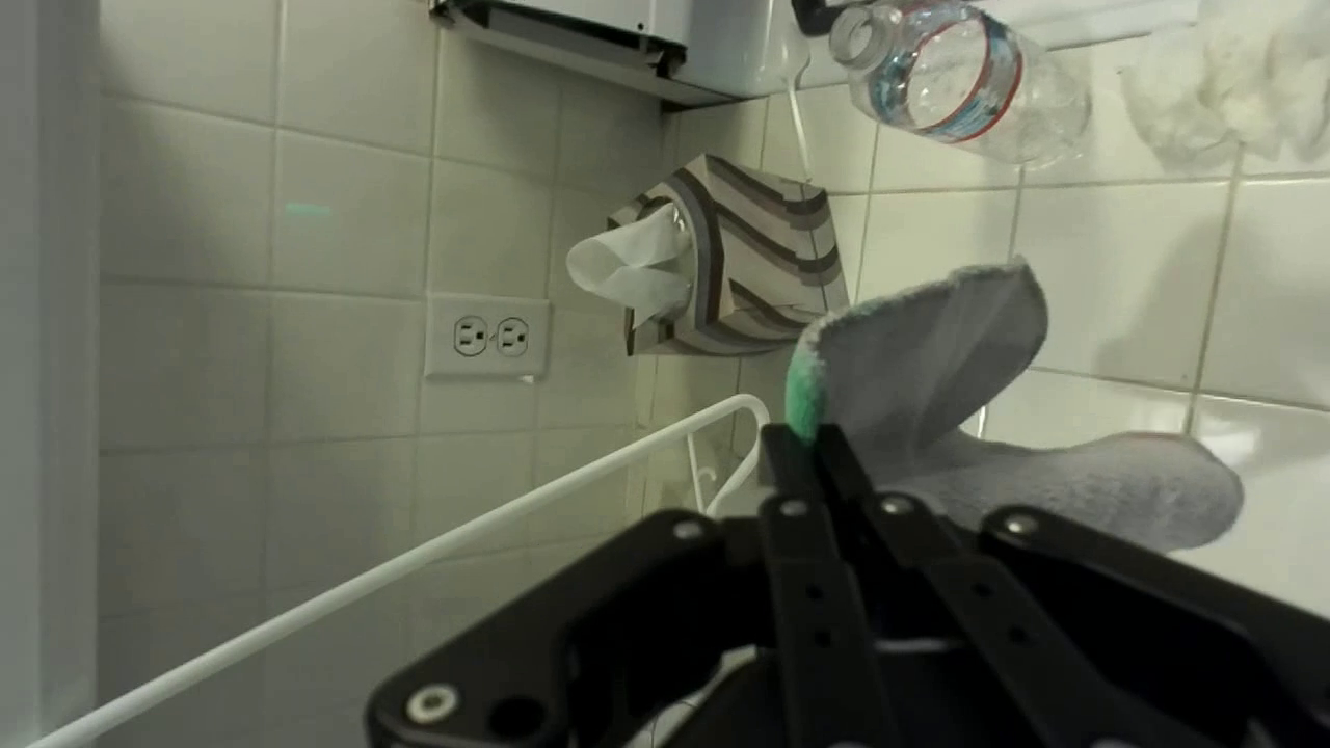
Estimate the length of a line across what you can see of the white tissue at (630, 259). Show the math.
Physical span ≈ 6.5 cm
Edges: (617, 227), (653, 314)
Span in pixels = √((653 - 617)² + (314 - 227)²) = 94 px
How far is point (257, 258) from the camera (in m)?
0.53
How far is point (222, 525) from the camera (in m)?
0.54
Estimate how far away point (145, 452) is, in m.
0.51
